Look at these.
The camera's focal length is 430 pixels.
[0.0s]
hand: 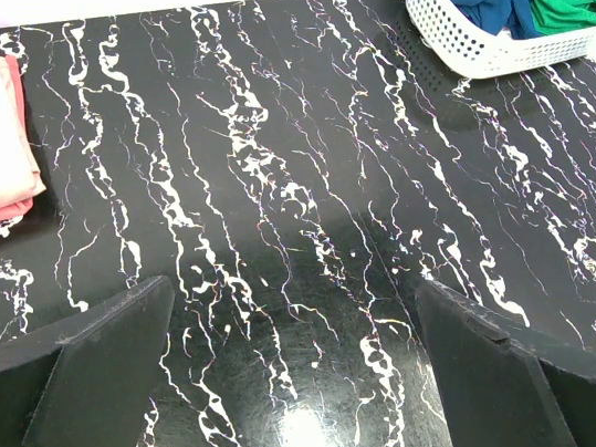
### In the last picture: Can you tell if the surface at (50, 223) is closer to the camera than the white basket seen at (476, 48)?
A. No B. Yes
B

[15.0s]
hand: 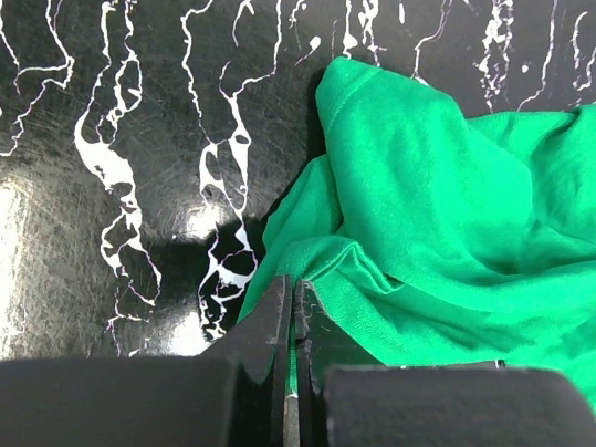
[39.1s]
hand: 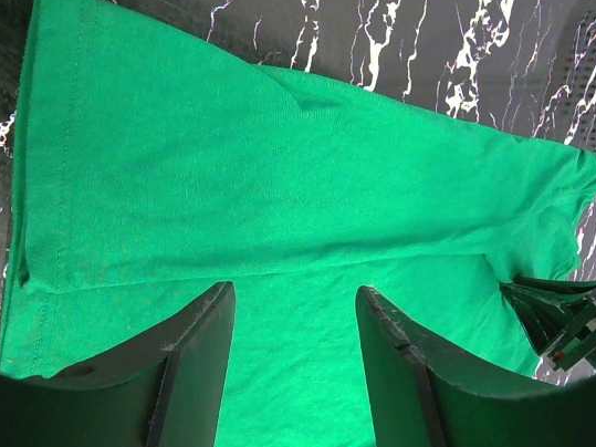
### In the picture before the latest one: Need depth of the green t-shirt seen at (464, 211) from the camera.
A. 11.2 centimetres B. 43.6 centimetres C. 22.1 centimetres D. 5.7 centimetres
C

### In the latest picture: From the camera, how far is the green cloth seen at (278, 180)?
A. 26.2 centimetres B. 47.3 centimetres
A

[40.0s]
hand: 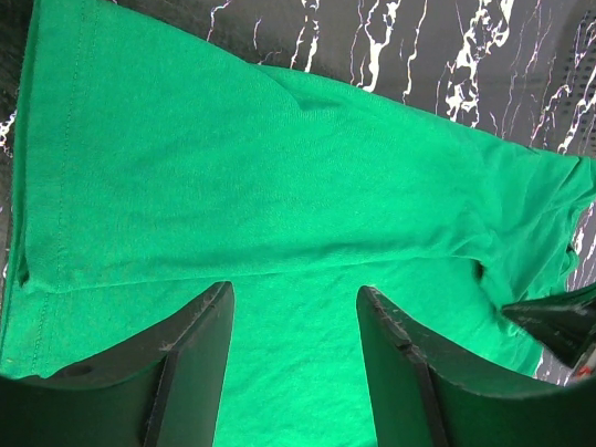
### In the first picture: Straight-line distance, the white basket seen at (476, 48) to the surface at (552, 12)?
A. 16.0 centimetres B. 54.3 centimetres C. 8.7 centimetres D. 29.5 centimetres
A

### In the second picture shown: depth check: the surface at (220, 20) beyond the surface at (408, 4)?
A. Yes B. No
B

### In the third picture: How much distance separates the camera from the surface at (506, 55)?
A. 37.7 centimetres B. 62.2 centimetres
A

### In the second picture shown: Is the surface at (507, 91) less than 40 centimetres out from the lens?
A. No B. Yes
B

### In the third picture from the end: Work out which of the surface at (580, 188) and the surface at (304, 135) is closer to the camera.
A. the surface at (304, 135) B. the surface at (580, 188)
A

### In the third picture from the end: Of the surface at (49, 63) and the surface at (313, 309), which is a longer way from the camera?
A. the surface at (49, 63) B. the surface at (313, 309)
A

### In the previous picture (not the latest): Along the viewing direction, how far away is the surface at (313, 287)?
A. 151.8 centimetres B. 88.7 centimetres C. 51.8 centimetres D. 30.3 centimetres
D

